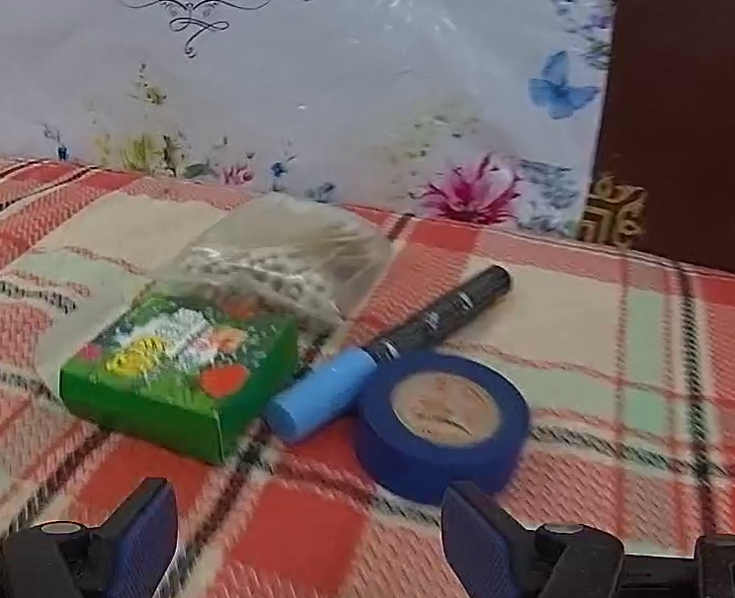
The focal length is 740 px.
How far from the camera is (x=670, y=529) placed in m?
0.21

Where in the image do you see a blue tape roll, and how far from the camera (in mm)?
(442, 421), 224 mm

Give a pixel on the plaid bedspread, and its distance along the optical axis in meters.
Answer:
[701, 375], 0.276 meters

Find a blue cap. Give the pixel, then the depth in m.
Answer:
(322, 395), 0.230 m

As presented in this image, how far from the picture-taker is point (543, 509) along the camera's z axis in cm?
21.3

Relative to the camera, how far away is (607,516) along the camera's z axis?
211mm

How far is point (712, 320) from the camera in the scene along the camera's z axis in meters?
0.31

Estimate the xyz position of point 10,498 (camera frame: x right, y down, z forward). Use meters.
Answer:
(-0.104, 0.058, 0.193)

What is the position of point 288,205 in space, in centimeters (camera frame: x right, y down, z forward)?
(-3.3, -4.0, 30.9)

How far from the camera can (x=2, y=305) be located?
0.27m

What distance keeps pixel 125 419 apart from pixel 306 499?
0.06 m

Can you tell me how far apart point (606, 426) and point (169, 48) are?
0.30 meters

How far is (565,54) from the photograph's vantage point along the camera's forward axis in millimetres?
345

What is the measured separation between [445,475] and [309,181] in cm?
23.9

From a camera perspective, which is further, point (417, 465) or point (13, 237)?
point (13, 237)

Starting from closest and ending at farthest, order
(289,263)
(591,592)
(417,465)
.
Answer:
(591,592) → (417,465) → (289,263)

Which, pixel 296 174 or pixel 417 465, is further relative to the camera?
pixel 296 174

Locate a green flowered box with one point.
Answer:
(185, 382)

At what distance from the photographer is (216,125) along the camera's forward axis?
407 millimetres

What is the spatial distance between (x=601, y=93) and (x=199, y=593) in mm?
297

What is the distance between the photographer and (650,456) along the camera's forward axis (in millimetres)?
237
